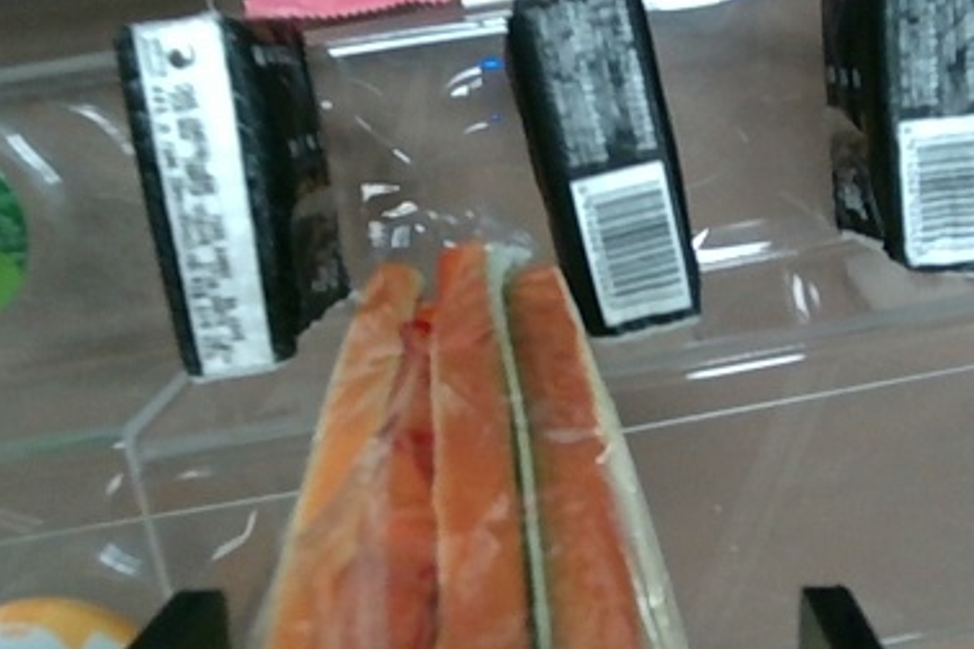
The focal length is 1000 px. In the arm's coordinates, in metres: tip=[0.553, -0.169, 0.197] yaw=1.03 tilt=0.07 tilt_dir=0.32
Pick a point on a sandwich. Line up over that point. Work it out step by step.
Sandwich: pixel (459, 570)
Going straight down, the gripper lands at: (523, 599)
Offset right in the picture: about -0.007 m
Offset up in the picture: about 0.014 m
Picture right, in the arm's axes = (cos(yaw), sin(yaw)) = (cos(1.03), sin(1.03)) = (0.515, 0.857)
Picture up, in the arm's axes = (-sin(yaw), cos(yaw)) = (-0.857, 0.515)
Move = offset right * picture right + offset up * picture up = -0.007 * (0.515, 0.857) + 0.014 * (-0.857, 0.515) = (-0.016, 0.001) m
Goal = tip + move = (0.553, -0.169) + (-0.016, 0.001) = (0.537, -0.168) m
Length of the move = sqrt((-0.016)^2 + 0.001^2) = 0.016 m
Lined up already (within 0.02 m)? 0.016 < 0.02, so yes
